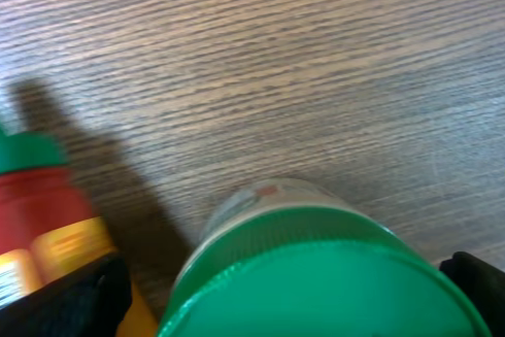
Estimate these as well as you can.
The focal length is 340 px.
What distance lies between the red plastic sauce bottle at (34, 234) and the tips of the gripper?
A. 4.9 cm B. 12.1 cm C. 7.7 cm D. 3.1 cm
C
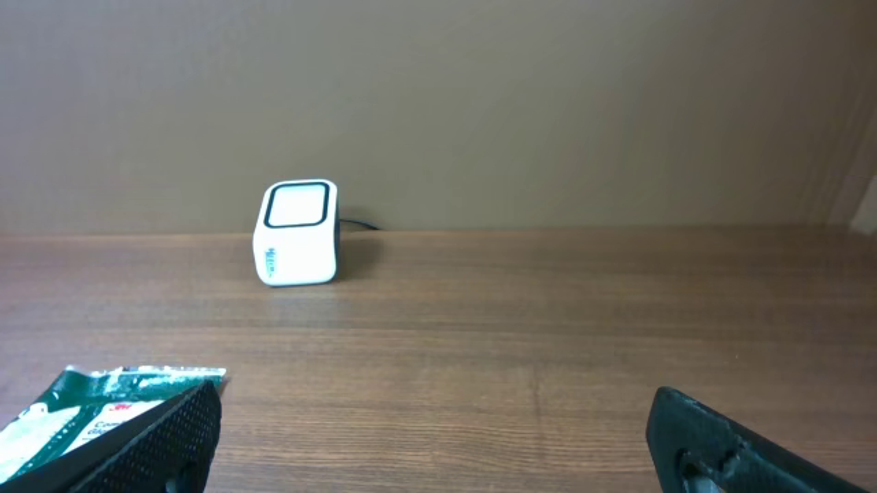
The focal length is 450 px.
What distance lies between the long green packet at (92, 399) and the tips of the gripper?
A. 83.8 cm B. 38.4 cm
B
